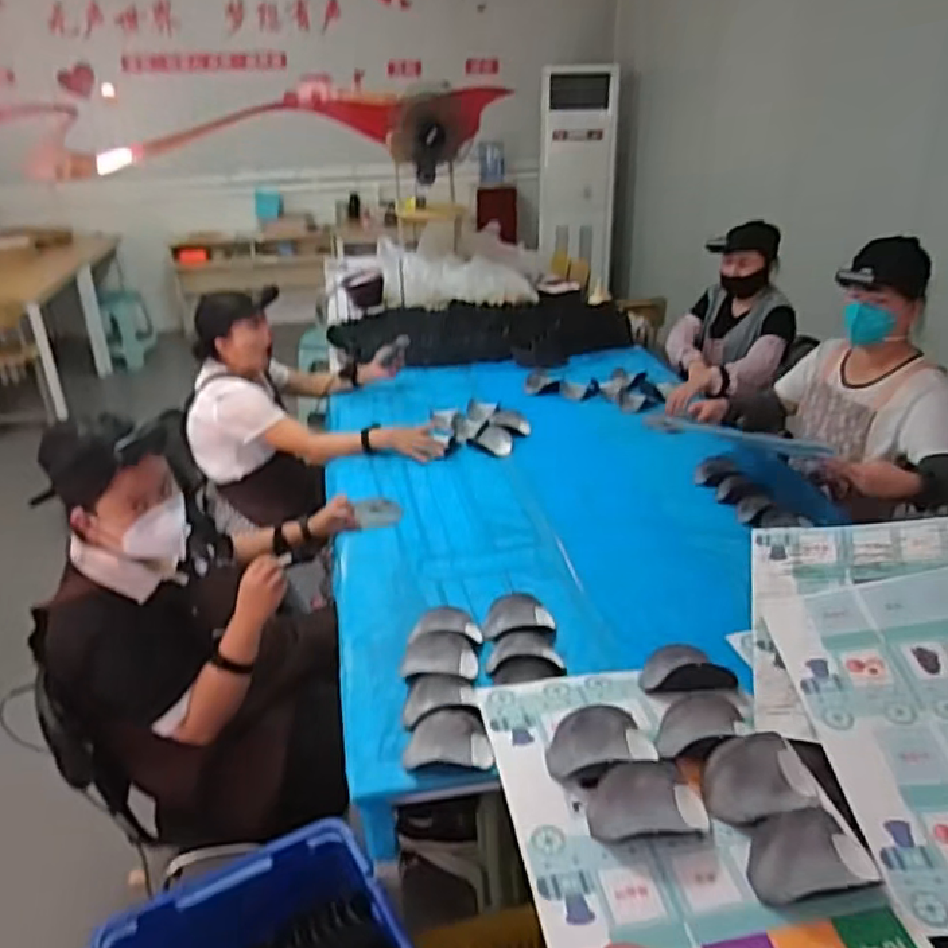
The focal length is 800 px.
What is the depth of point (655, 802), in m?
0.958
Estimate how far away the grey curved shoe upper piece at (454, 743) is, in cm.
128.6
